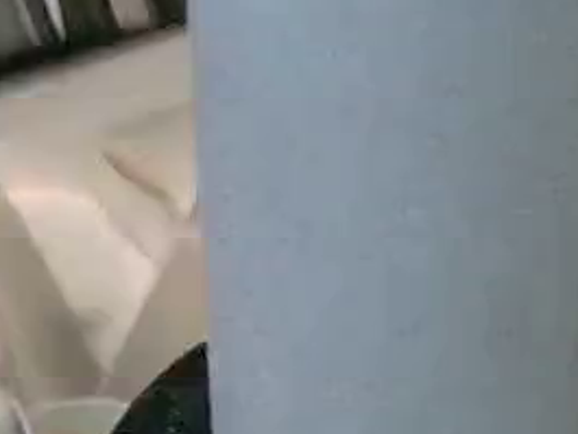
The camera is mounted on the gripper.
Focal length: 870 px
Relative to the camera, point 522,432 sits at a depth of 6.2 cm.
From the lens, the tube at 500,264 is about 5.9 cm away.
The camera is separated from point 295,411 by 6.8 cm.
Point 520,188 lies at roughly 5.8 cm from the camera.
